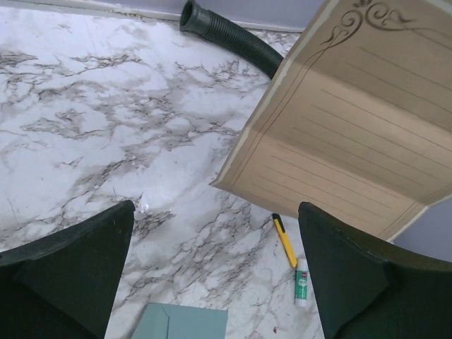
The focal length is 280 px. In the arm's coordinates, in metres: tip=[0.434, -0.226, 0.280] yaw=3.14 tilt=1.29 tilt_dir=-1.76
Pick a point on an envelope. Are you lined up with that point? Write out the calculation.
Envelope: at (164, 320)
Where the gripper would land if lowered vertically: (111, 247)
Error right in the image ~ 0.079 m
Error up in the image ~ -0.091 m
Image right, in the arm's axes = (cos(yaw), sin(yaw)) = (cos(3.14), sin(3.14)) = (-1.000, 0.002)
Image up, in the arm's axes = (-sin(yaw), cos(yaw)) = (-0.002, -1.000)
Move = error right * image right + error up * image up = 0.079 * (-1.000, 0.002) + (-0.091) * (-0.002, -1.000) = (-0.079, 0.091) m
Target = tip + move = (0.434, -0.226) + (-0.079, 0.091) = (0.355, -0.135) m
Distance to move = sqrt((-0.079)**2 + 0.091**2) = 0.121 m
Lined up (within 0.02 m)? 0.121 >= 0.02, so no
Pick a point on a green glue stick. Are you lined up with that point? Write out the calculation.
Green glue stick: at (301, 299)
Where the gripper would land if lowered vertically: (111, 247)
Error right in the image ~ 0.326 m
Error up in the image ~ -0.074 m
Image right, in the arm's axes = (cos(yaw), sin(yaw)) = (cos(3.14), sin(3.14)) = (-1.000, 0.002)
Image up, in the arm's axes = (-sin(yaw), cos(yaw)) = (-0.002, -1.000)
Move = error right * image right + error up * image up = 0.326 * (-1.000, 0.002) + (-0.074) * (-0.002, -1.000) = (-0.326, 0.075) m
Target = tip + move = (0.434, -0.226) + (-0.326, 0.075) = (0.108, -0.151) m
Distance to move = sqrt((-0.326)**2 + 0.075**2) = 0.335 m
Lined up (within 0.02 m)? 0.335 >= 0.02, so no
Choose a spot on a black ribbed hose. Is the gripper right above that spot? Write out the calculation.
Black ribbed hose: at (198, 20)
Where the gripper would land if lowered vertically: (111, 247)
Error right in the image ~ 0.079 m
Error up in the image ~ 0.385 m
Image right, in the arm's axes = (cos(yaw), sin(yaw)) = (cos(3.14), sin(3.14)) = (-1.000, 0.002)
Image up, in the arm's axes = (-sin(yaw), cos(yaw)) = (-0.002, -1.000)
Move = error right * image right + error up * image up = 0.079 * (-1.000, 0.002) + 0.385 * (-0.002, -1.000) = (-0.080, -0.385) m
Target = tip + move = (0.434, -0.226) + (-0.080, -0.385) = (0.354, -0.611) m
Distance to move = sqrt((-0.080)**2 + (-0.385)**2) = 0.393 m
Lined up (within 0.02 m)? 0.393 >= 0.02, so no
